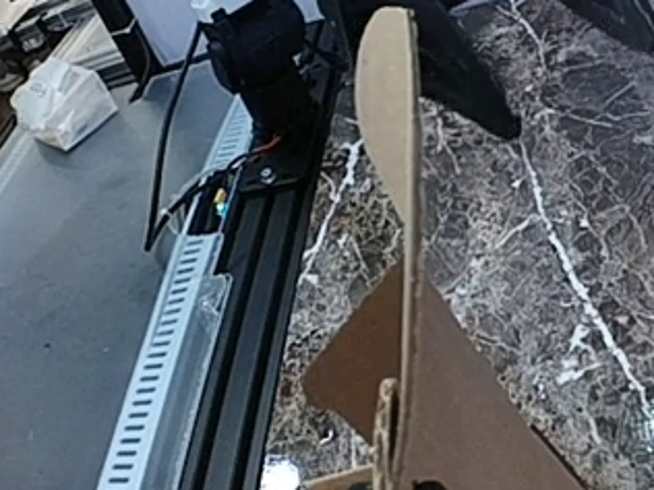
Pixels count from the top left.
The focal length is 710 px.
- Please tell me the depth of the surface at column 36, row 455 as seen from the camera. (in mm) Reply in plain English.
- 511 millimetres from the camera.
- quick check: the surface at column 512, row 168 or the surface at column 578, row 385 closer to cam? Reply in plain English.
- It looks like the surface at column 578, row 385 is nearer.
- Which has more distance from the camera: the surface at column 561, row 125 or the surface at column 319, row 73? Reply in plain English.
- The surface at column 319, row 73 lies farther out.
